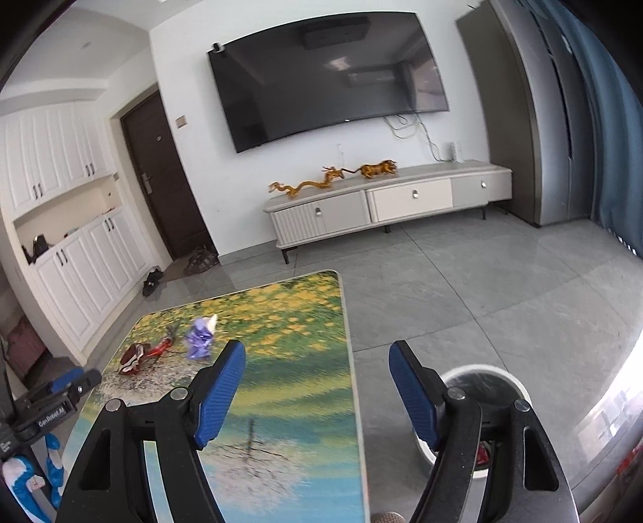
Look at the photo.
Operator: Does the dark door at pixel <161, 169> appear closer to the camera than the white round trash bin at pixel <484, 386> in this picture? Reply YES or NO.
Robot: NO
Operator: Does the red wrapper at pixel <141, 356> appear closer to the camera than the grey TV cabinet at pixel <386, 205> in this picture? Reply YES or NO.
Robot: YES
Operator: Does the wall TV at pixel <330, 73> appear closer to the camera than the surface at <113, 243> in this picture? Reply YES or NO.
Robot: YES
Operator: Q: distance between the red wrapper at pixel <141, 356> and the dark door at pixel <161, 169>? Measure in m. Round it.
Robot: approx. 2.55 m
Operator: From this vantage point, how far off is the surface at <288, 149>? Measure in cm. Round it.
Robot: approx. 152 cm
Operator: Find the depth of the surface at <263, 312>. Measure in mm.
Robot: approx. 458 mm
